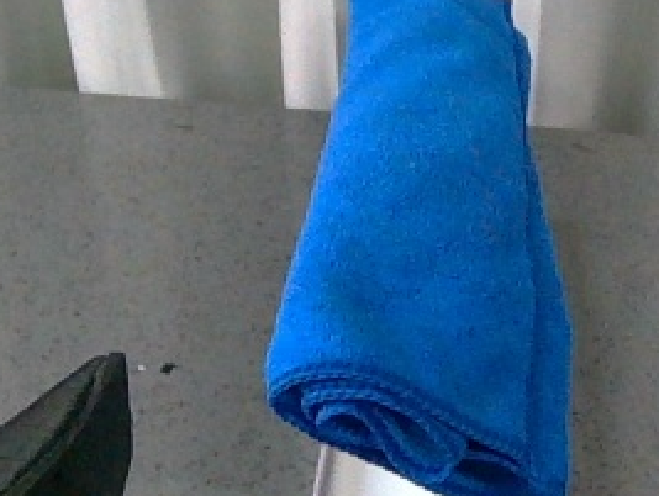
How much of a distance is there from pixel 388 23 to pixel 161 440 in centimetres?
22.2

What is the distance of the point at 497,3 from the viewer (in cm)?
50.3

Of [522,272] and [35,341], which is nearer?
[522,272]

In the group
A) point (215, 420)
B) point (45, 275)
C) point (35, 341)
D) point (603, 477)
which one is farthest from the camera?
point (45, 275)

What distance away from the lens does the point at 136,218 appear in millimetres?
625

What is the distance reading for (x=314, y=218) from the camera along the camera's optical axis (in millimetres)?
357

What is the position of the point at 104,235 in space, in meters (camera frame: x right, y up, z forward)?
(-0.133, 0.008, 0.611)

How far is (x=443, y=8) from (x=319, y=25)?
0.768 feet

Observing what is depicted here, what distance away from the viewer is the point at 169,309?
55.0cm

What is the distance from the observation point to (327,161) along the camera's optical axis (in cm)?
38.7

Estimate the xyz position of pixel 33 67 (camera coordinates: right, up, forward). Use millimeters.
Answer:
(-235, 145, 809)

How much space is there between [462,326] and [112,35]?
493 millimetres

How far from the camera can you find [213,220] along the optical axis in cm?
62.2

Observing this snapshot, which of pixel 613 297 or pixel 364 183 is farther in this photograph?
pixel 613 297

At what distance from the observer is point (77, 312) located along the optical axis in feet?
1.81

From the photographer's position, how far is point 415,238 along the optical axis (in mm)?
343

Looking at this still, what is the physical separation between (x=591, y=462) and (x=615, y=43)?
1.172 feet

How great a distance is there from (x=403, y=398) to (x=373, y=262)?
53mm

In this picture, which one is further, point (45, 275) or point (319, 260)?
point (45, 275)

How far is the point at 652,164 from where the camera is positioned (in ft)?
2.20

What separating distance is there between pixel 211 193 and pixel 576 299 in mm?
245

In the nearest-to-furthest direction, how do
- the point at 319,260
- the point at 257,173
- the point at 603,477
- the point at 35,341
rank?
the point at 319,260 < the point at 603,477 < the point at 35,341 < the point at 257,173

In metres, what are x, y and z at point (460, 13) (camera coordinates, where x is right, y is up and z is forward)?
(0.064, 0.114, 0.469)
